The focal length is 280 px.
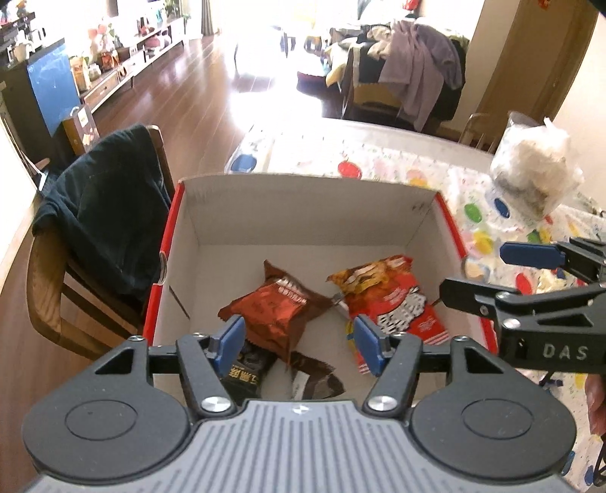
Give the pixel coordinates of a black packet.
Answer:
[246, 370]

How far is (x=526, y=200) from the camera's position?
0.474 metres

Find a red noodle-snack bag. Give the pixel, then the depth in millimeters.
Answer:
(394, 303), 251 millimeters

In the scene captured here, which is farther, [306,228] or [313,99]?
[313,99]

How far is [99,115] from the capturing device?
183.1cm

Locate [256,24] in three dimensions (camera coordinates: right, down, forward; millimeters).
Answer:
(-479, -2552, 2392)

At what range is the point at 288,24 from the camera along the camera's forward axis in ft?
8.016

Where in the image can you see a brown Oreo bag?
(277, 311)

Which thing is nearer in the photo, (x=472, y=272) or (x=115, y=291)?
(x=472, y=272)

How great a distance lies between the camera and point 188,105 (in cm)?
198.2

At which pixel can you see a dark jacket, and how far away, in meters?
[110,212], 0.414 meters

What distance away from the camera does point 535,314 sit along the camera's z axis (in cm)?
9.2

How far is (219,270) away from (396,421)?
0.968ft

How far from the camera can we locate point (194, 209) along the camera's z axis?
28.9 centimetres

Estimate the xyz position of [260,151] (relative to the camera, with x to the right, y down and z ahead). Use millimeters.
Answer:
(-67, -172, 458)

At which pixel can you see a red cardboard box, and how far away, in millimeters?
(303, 212), 309 millimeters

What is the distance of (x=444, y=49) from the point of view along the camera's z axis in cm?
131.5

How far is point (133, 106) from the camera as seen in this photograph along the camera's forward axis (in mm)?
1974

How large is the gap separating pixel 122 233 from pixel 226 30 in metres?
4.660

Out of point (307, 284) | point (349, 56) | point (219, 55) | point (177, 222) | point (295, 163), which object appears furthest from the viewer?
point (219, 55)

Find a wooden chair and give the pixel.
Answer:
(49,273)

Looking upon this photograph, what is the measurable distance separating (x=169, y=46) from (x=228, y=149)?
2.499 meters

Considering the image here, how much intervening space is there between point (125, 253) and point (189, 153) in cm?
137.5
